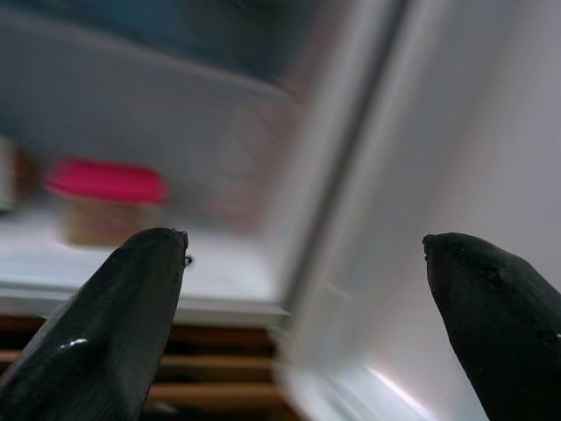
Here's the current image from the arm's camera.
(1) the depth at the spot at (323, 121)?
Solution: ~12.0 inches
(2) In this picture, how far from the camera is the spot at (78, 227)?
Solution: ~12.9 inches
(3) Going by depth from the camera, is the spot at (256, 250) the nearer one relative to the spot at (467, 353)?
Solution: no
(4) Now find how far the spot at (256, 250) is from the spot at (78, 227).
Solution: ~7.3 inches
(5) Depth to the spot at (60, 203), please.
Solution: ~12.4 inches
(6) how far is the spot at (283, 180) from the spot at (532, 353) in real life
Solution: ~12.7 inches
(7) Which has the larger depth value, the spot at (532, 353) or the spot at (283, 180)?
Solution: the spot at (283, 180)
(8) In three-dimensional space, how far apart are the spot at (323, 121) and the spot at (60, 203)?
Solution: ~9.6 inches
